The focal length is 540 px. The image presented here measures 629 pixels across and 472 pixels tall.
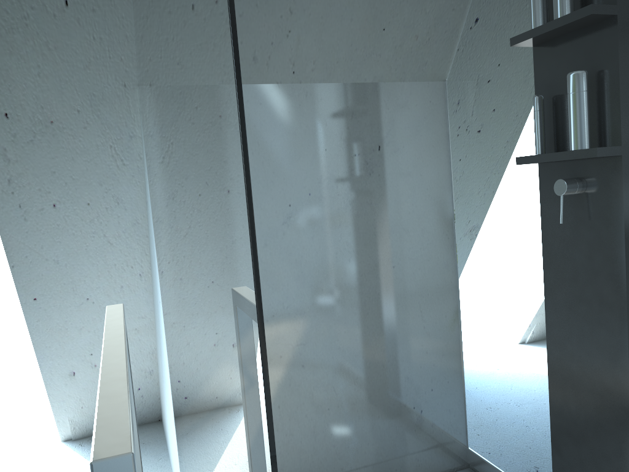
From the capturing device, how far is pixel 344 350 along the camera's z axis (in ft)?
5.86

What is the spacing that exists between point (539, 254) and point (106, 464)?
139cm

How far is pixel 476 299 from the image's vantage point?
1.82 metres

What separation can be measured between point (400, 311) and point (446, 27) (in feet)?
3.06

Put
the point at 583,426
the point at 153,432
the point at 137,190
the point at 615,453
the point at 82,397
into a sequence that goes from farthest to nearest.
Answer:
the point at 153,432 → the point at 82,397 → the point at 137,190 → the point at 583,426 → the point at 615,453

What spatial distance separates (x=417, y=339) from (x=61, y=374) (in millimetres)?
1409

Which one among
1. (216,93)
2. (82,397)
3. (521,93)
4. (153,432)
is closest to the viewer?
(216,93)

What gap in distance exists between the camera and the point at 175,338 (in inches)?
47.6

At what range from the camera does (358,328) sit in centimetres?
180

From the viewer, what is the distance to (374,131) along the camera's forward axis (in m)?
1.78

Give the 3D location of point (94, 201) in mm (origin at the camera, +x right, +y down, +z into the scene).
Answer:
(-692, -107, 1717)

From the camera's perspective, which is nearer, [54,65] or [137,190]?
[54,65]

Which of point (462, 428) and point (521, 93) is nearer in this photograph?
point (521, 93)

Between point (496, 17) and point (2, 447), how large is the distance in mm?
2618

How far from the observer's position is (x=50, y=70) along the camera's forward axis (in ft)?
4.67

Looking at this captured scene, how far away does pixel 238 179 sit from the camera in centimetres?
43

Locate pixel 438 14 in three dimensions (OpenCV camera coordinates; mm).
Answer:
(383, -685, 1686)

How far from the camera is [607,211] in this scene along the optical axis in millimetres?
1229

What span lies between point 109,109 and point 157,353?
108 centimetres

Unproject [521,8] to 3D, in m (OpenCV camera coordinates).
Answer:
(0.57, -0.62, 1.49)

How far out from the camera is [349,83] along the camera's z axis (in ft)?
5.71

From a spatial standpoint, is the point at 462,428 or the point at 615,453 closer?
the point at 615,453

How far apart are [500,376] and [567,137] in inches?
32.0
